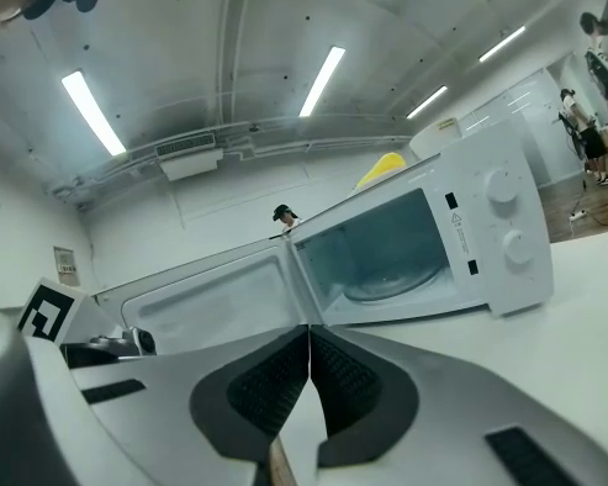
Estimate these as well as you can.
Question: distance between the spot at (x=323, y=180) and the spot at (x=453, y=111)? (in feet) Leave out the unit.
Answer: 12.8

Question: Point to the cavity floor.
Answer: (x=439, y=289)

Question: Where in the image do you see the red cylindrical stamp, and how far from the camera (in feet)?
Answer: not in the image

Question: Can you measure the spot at (x=347, y=131) to the spot at (x=397, y=128)? (in feet) Leave out the unit.
Answer: 5.6

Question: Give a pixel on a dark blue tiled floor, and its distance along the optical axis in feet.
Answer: not in this picture

